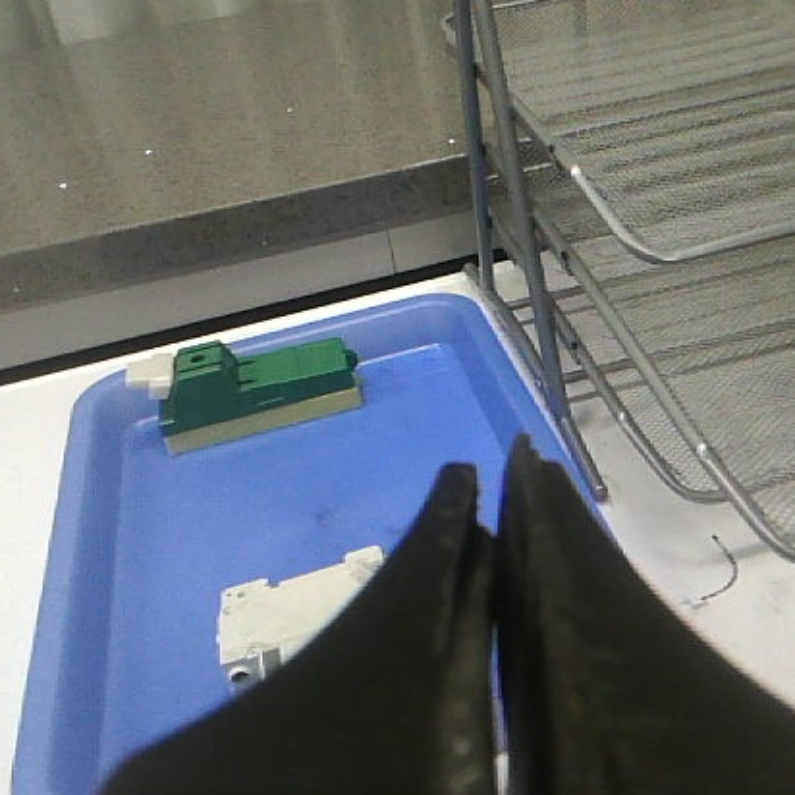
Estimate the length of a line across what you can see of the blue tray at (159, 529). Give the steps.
Real span ≈ 30.4 cm
Edges: (35, 635), (485, 322)
Apparent span = √((485 - 35)² + (635 - 322)²) = 548 px
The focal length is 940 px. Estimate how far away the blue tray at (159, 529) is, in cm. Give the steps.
Distance from the camera = focal length · real span / apparent span = 940 · 30.4 / 548 = 52.1 cm
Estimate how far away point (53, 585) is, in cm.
45.9
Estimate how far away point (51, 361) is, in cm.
69.1
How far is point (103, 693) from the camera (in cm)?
42.8
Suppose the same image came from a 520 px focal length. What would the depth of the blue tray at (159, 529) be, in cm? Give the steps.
Distance from the camera = focal length · real span / apparent span = 520 · 30.4 / 548 = 28.8 cm
